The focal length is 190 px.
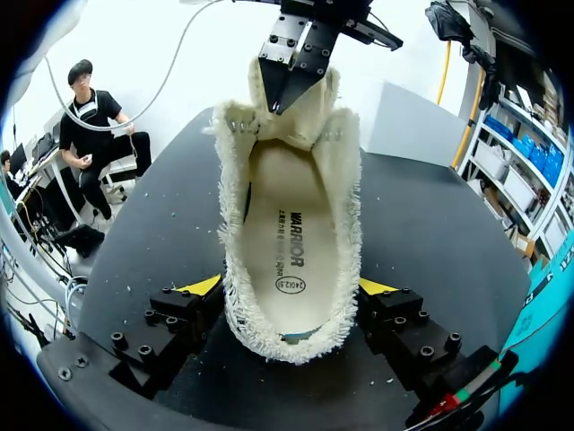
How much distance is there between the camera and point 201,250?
0.460 ft

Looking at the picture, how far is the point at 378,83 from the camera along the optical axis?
0.240 meters

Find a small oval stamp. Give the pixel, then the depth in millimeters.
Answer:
[290, 284], 101 millimeters

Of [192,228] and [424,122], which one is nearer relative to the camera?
[192,228]

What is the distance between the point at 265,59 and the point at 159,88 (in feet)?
5.523

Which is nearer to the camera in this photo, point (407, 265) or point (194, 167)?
point (407, 265)

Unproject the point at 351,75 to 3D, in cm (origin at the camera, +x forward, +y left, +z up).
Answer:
(31.7, -13.6, 29.9)

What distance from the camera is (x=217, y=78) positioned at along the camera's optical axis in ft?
3.626

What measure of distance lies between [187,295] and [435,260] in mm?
212

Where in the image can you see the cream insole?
(269,201)

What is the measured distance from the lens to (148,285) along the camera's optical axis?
109 mm

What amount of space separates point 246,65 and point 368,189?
1.416 m

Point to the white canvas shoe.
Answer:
(344,179)

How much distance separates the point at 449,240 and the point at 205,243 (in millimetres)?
271

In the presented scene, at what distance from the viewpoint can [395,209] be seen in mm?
202

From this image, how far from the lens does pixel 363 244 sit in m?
0.160

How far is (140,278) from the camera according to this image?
11.2 cm

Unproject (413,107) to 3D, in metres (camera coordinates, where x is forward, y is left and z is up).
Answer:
(0.252, -0.231, 0.195)

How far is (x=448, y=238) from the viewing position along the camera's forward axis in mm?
173
